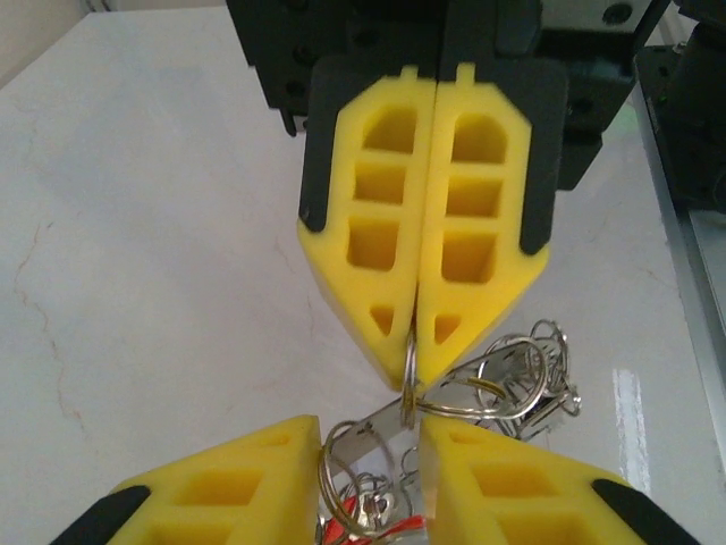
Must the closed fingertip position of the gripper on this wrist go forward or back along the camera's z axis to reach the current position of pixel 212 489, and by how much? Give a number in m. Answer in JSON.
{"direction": "back", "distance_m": 0.022}

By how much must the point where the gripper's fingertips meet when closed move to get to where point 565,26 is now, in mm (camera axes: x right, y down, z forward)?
(47, -93, 12)

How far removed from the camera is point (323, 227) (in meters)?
0.091

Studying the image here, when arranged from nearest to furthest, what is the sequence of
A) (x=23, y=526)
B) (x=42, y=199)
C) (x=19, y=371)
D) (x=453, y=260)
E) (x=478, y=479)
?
1. (x=478, y=479)
2. (x=453, y=260)
3. (x=23, y=526)
4. (x=19, y=371)
5. (x=42, y=199)

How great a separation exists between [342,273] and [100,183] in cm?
39.9

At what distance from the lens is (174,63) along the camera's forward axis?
20.58 inches

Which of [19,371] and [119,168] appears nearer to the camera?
[19,371]

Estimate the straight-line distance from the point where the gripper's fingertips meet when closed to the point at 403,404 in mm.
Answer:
11

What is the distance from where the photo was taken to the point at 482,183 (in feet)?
0.290

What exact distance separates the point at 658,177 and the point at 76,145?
0.521 metres

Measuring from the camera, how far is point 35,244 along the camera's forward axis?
36.5 centimetres

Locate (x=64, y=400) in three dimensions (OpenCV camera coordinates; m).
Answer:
(-0.187, 0.080, 0.276)

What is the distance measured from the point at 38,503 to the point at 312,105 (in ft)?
0.898

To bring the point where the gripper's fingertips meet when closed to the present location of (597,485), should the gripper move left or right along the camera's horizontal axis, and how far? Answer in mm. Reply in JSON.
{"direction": "right", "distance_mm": 31}

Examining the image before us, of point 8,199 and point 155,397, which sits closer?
point 155,397

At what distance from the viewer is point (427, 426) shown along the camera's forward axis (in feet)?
0.276

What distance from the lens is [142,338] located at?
295 millimetres

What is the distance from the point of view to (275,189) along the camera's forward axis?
367 mm

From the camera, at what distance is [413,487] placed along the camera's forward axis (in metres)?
0.217

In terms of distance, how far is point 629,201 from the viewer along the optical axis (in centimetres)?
30.9

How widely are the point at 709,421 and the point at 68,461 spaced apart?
1.128 ft

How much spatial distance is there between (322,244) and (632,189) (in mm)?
305

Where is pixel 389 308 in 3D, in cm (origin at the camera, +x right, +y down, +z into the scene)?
(0.5, 0.7, 8.9)

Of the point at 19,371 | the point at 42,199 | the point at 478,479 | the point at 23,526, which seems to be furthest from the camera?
the point at 42,199

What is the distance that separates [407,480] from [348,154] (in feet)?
0.588

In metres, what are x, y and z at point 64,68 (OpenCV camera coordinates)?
(-0.375, -0.254, 0.552)

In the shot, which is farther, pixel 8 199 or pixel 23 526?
pixel 8 199
